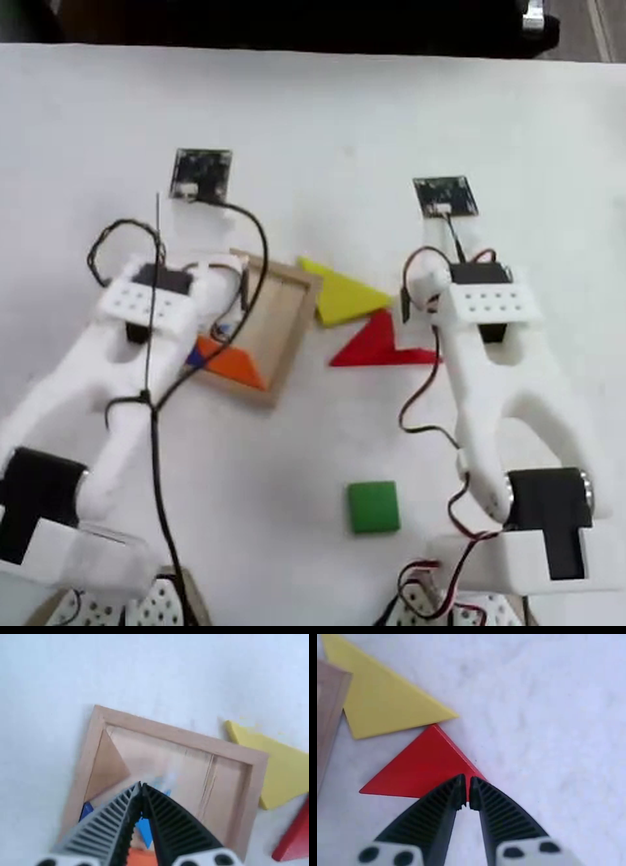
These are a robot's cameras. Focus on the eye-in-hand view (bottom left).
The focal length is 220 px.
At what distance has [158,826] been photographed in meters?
0.096

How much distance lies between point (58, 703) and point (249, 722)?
140 millimetres

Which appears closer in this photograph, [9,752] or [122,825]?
[122,825]

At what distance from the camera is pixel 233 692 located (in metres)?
0.163

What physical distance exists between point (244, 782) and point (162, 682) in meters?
0.094

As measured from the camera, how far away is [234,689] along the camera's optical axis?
0.163 m

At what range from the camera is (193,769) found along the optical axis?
0.520 ft

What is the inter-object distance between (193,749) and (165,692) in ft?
0.153

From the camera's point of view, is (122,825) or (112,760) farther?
(112,760)

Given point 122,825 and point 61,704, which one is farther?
point 61,704

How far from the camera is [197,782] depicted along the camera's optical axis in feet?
0.519

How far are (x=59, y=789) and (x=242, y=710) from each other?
0.145m

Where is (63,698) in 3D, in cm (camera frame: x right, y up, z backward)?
(-6.6, 3.9, -15.8)

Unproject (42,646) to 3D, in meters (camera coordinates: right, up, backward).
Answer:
(-0.081, 0.076, -0.158)

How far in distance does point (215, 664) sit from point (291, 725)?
0.239 feet

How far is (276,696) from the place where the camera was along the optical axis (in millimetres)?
164

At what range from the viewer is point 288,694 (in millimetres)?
165

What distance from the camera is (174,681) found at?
0.161 meters

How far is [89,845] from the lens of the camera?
84 millimetres

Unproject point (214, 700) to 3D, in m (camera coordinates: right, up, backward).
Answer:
(0.045, 0.038, -0.163)

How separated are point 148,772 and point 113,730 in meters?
0.040
